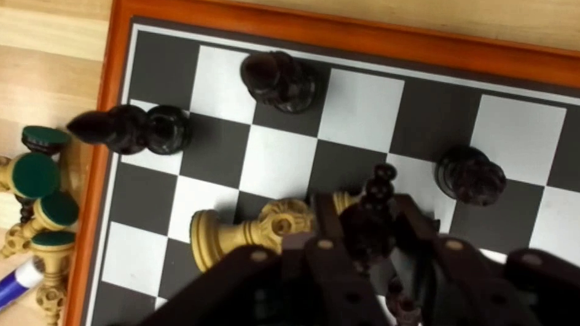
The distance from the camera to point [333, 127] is 25 cm.
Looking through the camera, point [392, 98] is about 24 cm away.
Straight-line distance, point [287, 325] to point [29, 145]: 24 cm.
